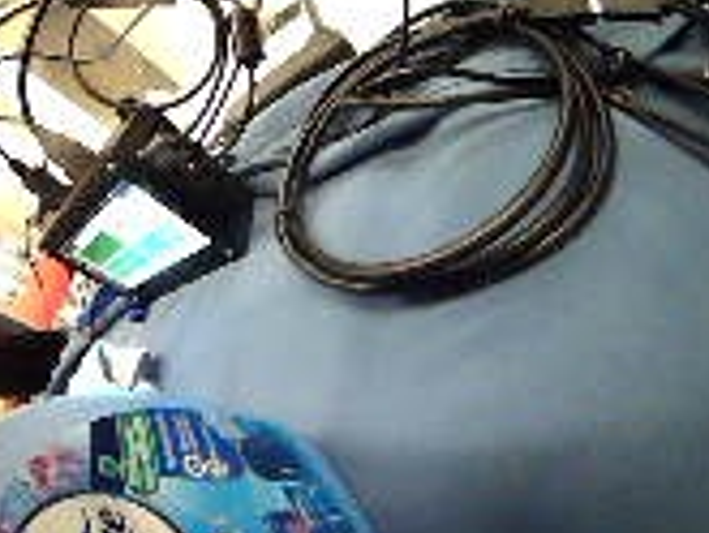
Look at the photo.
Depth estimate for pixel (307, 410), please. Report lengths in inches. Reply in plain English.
4.8 inches or so.
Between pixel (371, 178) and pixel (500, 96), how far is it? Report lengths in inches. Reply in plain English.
2.8 inches
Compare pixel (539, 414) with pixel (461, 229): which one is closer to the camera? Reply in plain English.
Pixel (539, 414), it seems.
